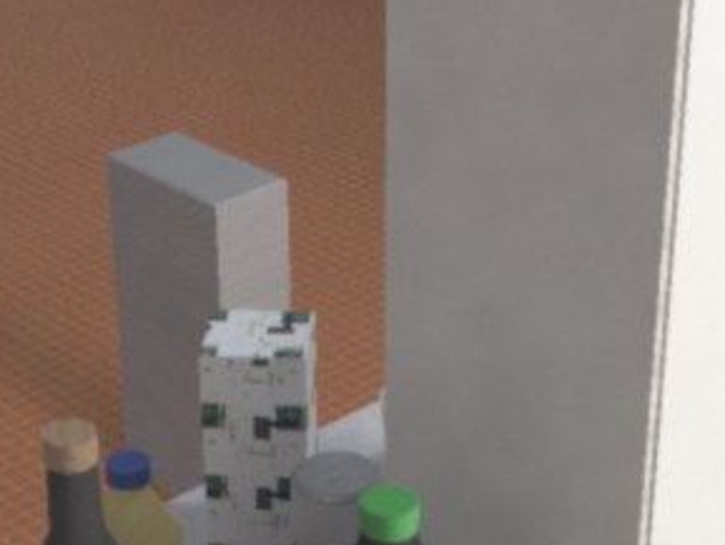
- Is it the spot at pixel x=588, y=425 or the box @ x=254, y=435 that's farther from the camera?
- the box @ x=254, y=435
- Estimate how far from the lens the spot at pixel x=400, y=491 is.
- approx. 103 centimeters
- depth from camera for the spot at pixel x=269, y=463
- approx. 144 centimeters
- Please report the distance between the lens and the spot at pixel x=548, y=146.
- approx. 102 centimeters
- Compute the depth of the spot at pixel x=415, y=269 in camera coordinates.
- approx. 111 centimeters
- Taking depth into account, what's the distance between the spot at pixel x=400, y=491 and the box @ x=254, y=435?
- approx. 41 centimeters
- What distance is the spot at pixel x=595, y=485 from the camera at?
- approx. 107 centimeters
- What is the distance between the camera and the spot at pixel x=254, y=478?
- approx. 144 centimeters
